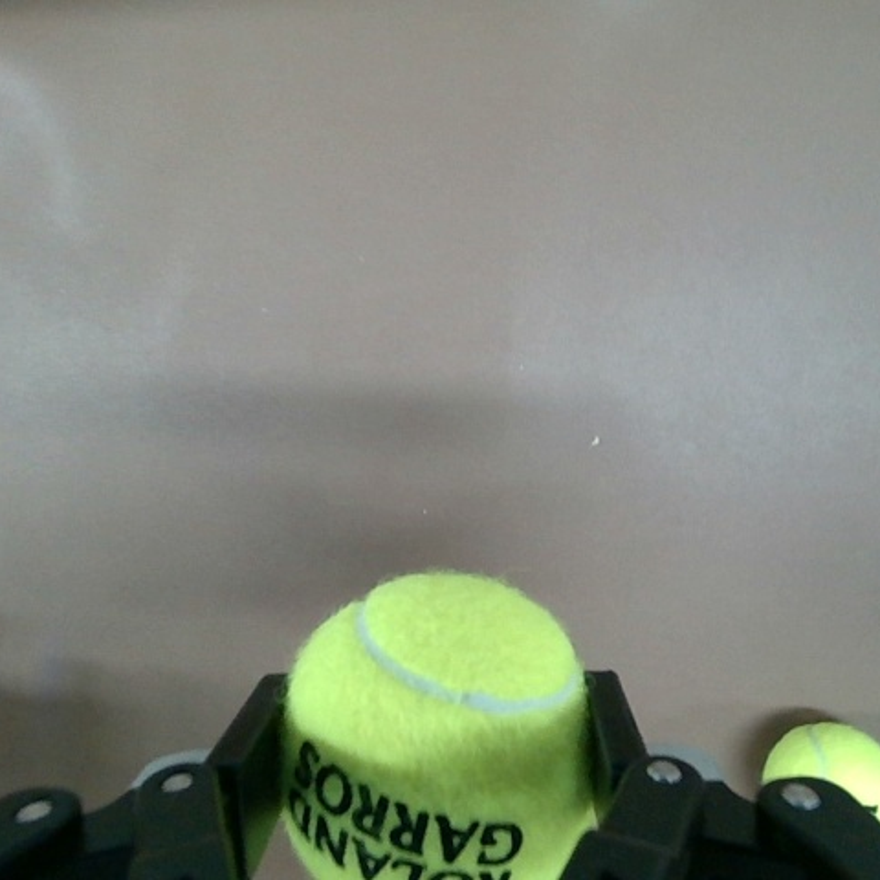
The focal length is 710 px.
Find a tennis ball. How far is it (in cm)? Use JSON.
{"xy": [435, 704], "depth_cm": 12.1}
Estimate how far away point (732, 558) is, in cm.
40.1
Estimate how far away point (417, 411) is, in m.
0.414
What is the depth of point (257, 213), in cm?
41.6
